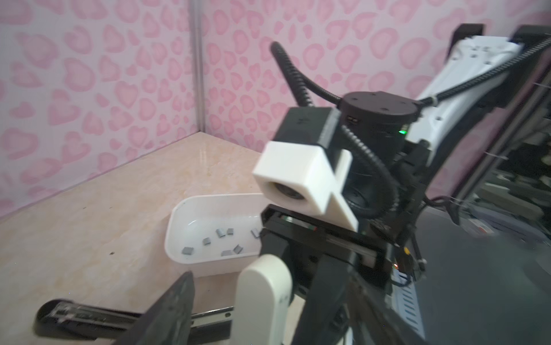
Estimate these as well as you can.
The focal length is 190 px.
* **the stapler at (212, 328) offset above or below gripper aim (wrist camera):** 23.6 centimeters down.
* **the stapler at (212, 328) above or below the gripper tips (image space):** Below.
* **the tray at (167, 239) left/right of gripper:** Left.
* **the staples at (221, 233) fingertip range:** 37.7 centimeters.
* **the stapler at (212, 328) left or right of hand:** Left.
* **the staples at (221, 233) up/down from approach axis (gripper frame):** 23.0 centimeters down.
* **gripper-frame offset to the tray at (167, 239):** 17.9 centimeters left, 16.9 centimeters down, 20.2 centimeters forward.
